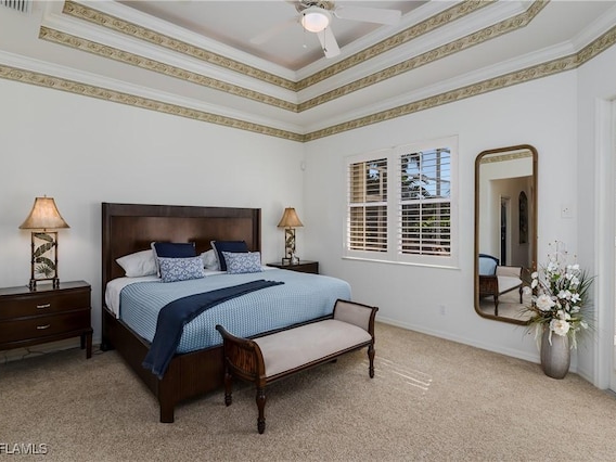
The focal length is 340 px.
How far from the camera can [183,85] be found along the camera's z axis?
4086mm

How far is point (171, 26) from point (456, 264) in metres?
3.91

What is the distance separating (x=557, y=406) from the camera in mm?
2470

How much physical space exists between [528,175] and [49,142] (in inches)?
191

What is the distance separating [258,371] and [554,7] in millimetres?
3372

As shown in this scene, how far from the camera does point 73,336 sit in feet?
11.1

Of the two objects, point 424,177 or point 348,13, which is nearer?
point 348,13

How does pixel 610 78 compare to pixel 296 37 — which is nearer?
pixel 610 78

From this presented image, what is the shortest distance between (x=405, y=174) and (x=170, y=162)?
301cm

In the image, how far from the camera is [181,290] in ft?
10.2

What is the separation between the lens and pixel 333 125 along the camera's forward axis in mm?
5302

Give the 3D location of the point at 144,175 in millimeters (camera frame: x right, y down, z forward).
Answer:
(-1977, -679, 4266)

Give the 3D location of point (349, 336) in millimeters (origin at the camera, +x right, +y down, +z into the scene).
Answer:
(355, 888, 2884)

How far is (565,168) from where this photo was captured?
10.0 feet

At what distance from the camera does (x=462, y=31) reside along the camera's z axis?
3.04 metres

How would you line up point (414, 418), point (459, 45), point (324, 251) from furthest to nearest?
point (324, 251) > point (459, 45) > point (414, 418)

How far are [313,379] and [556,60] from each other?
3.61 m

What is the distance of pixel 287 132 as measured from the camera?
5.64 meters

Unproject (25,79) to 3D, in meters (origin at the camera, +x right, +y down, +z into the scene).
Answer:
(-2.82, -1.51, 3.55)

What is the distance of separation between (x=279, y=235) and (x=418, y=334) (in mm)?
2608

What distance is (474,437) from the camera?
2130 mm

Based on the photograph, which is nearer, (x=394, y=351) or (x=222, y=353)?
(x=222, y=353)

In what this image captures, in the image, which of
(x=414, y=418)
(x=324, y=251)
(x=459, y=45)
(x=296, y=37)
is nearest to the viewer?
(x=414, y=418)
